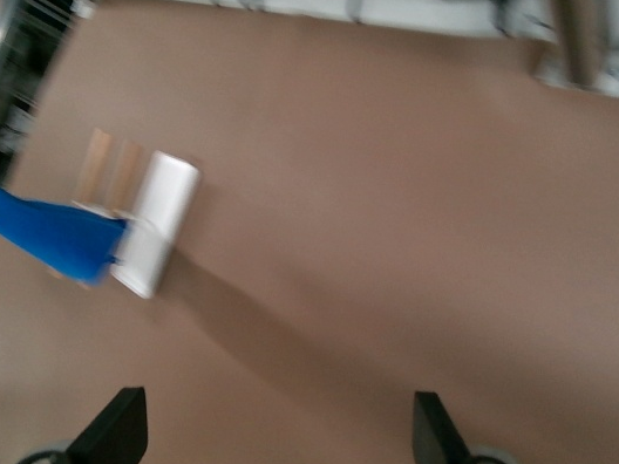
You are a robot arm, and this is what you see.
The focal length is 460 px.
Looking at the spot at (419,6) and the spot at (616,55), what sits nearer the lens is the spot at (616,55).
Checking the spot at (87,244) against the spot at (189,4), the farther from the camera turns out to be the spot at (189,4).
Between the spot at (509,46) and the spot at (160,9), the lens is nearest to the spot at (509,46).
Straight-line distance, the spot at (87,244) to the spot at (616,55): 646 mm.
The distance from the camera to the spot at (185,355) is 703 mm.
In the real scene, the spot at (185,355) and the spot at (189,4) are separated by 678 mm, point to point.
